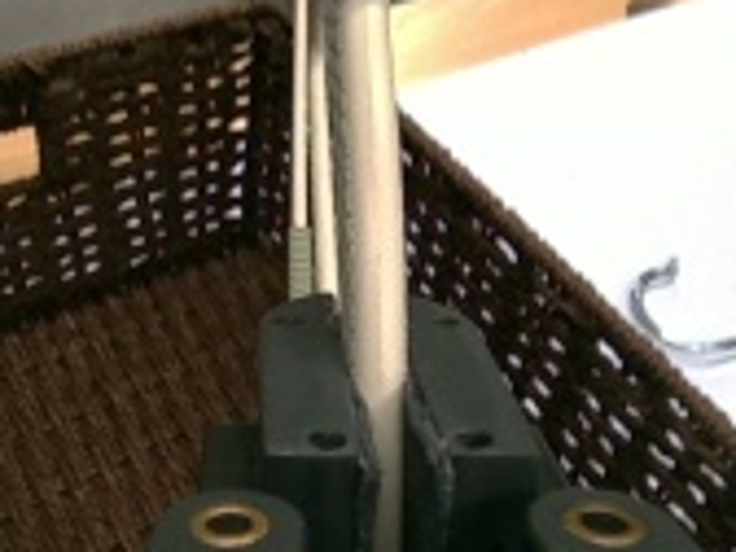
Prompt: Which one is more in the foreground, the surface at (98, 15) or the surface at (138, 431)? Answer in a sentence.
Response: Between the surface at (138, 431) and the surface at (98, 15), the nearer to the camera turns out to be the surface at (138, 431).

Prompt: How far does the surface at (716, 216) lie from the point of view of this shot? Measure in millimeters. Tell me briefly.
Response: The surface at (716, 216) sits 490mm from the camera.

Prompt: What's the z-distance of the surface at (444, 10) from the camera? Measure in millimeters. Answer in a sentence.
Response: Seen from the camera, the surface at (444, 10) lies at a depth of 621mm.

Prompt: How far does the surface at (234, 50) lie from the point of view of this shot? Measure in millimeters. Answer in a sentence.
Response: Seen from the camera, the surface at (234, 50) lies at a depth of 348mm.

